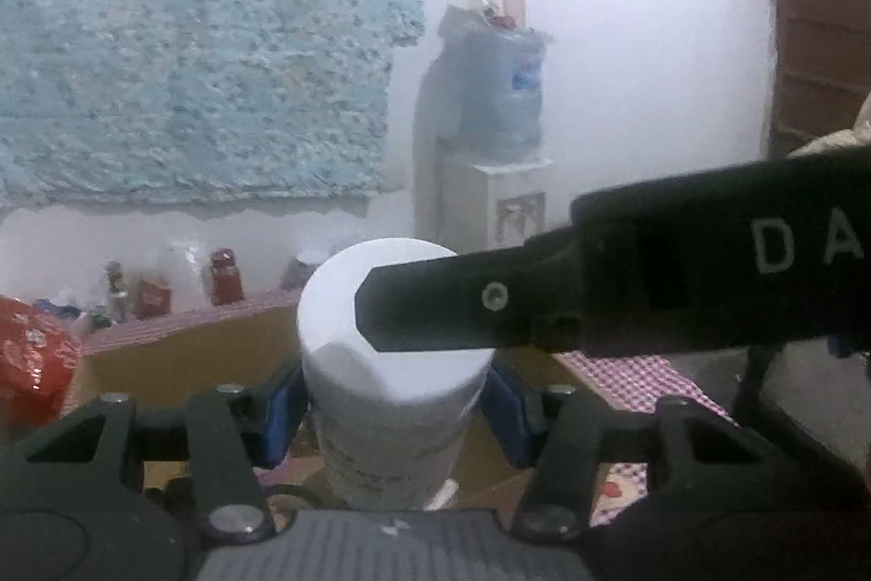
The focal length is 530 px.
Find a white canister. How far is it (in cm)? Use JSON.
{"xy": [390, 414], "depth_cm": 11.1}
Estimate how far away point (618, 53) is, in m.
1.887
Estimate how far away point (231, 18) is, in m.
1.311
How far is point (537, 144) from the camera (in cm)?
158.6
